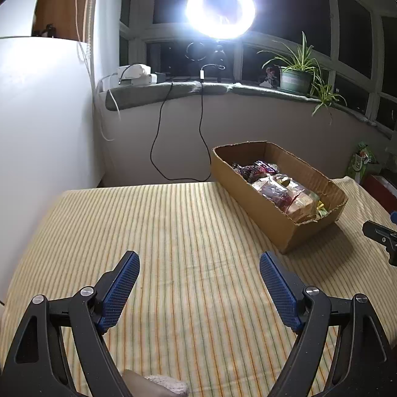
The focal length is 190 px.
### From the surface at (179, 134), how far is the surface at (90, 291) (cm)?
60.8

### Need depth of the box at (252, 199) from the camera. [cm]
28.5

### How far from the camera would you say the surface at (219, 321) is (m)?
0.172

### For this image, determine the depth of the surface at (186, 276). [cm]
22.2

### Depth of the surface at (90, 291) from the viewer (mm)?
67

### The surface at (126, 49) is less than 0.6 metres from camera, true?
No

